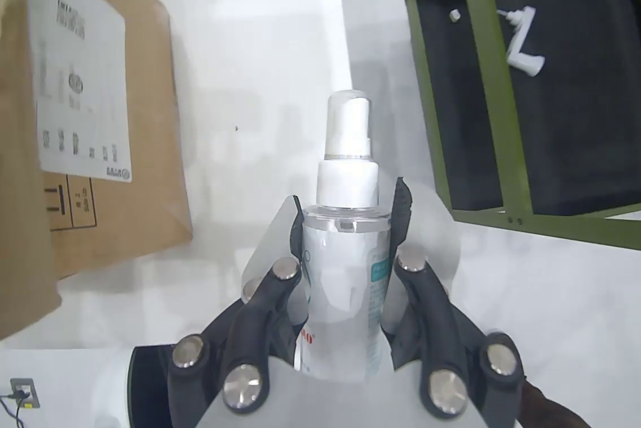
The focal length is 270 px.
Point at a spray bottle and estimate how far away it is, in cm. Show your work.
Pixel: (342, 342)
Edge pixels: (303, 234), (389, 237)
Size in pixels = √((389 − 303)² + (237 − 234)²) = 86 px
Real size ≈ 3.5 cm
Distance from the camera = focal length × real size / size in pixels = 270 × 3.5 / 86 = 11.0 cm
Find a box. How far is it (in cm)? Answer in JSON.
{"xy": [66, 224], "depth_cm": 14.0}
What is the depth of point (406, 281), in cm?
8.4
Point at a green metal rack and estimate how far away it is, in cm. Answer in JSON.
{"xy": [506, 215], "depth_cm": 46.0}
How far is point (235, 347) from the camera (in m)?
0.066
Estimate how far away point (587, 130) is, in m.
0.449
